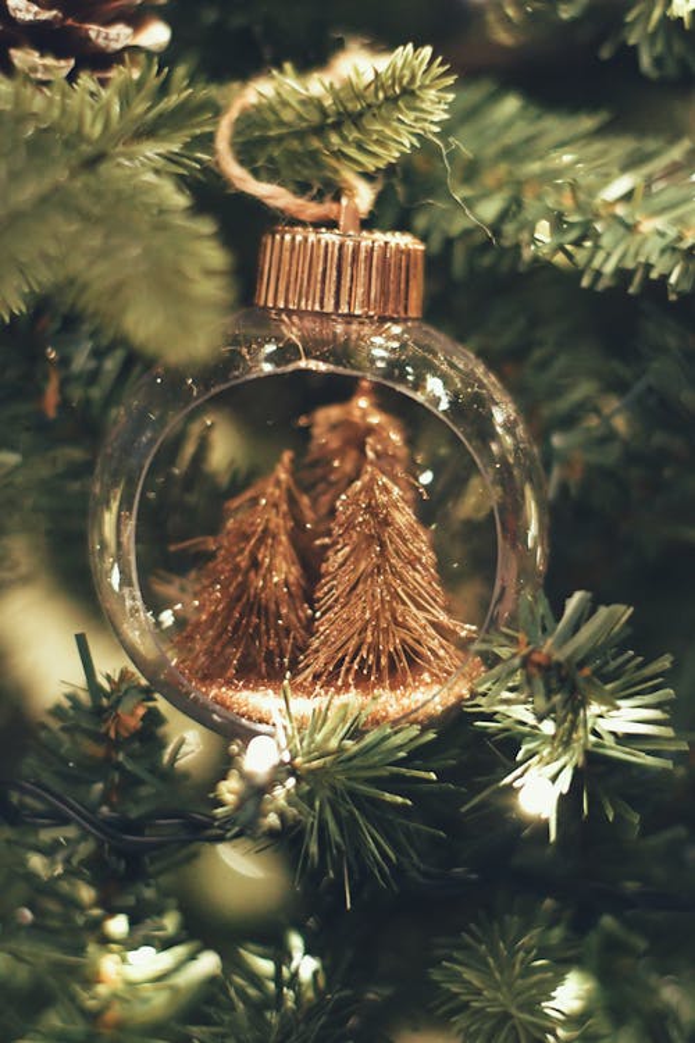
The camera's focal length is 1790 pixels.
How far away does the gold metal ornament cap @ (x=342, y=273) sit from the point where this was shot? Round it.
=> The gold metal ornament cap @ (x=342, y=273) is at a depth of 12 inches.
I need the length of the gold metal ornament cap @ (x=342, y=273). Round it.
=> From one end to the other, the gold metal ornament cap @ (x=342, y=273) is roughly 1 inch.
